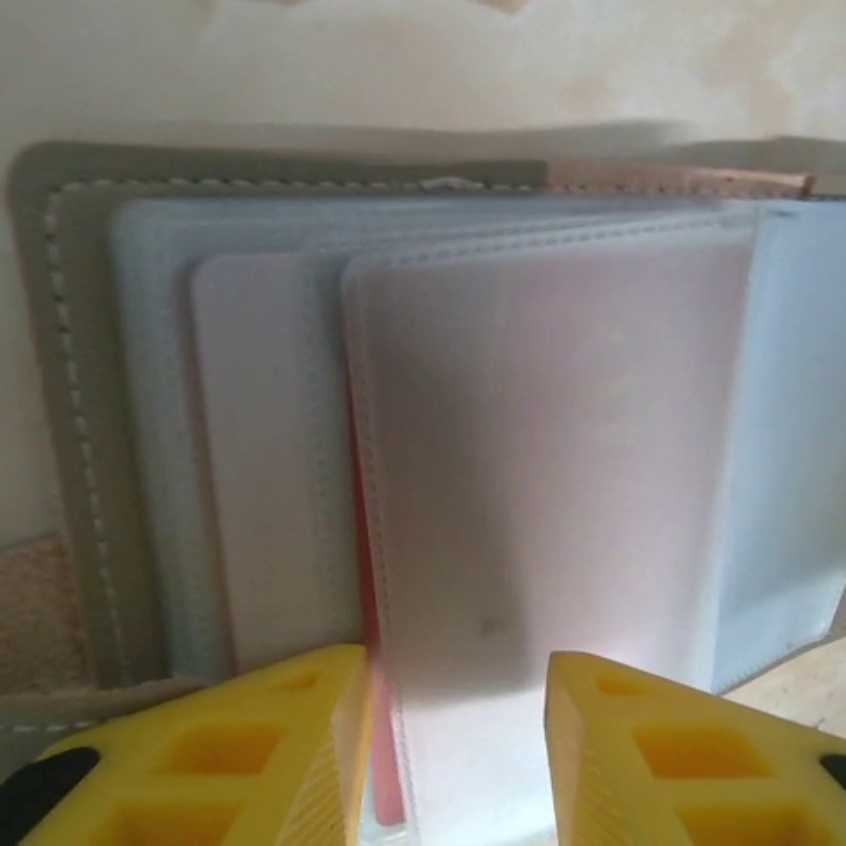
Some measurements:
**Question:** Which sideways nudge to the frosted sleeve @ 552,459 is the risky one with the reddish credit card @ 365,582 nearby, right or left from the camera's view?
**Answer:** Left.

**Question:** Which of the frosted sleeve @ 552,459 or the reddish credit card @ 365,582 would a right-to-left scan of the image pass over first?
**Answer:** The frosted sleeve.

